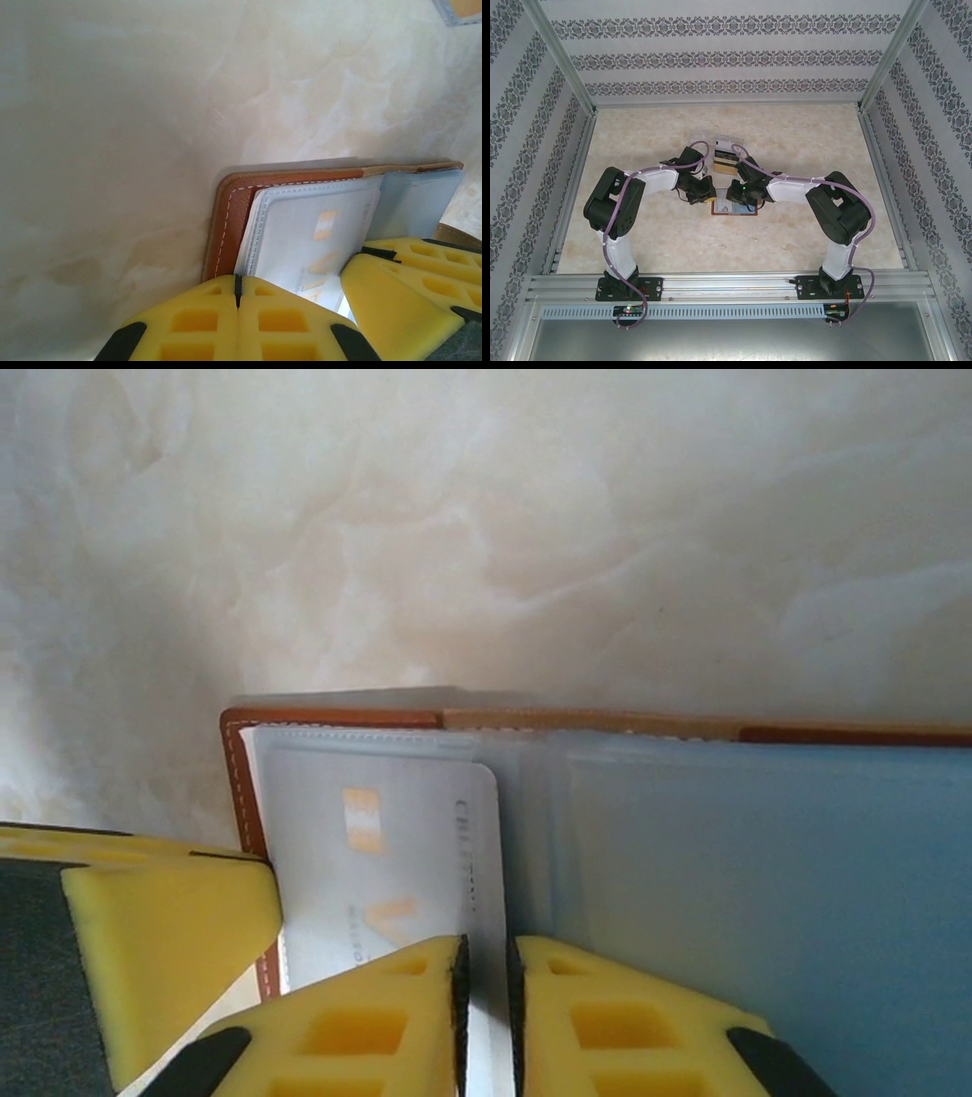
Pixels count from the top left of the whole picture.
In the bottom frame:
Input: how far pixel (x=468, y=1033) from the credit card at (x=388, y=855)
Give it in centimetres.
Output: 3.3 cm
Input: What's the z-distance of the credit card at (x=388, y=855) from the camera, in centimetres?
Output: 10.1 cm
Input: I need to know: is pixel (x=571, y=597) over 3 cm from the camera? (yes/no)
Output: yes
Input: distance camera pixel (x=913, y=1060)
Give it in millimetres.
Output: 62 mm
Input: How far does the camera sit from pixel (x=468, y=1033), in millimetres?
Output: 100 mm
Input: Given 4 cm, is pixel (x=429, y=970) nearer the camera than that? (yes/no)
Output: no
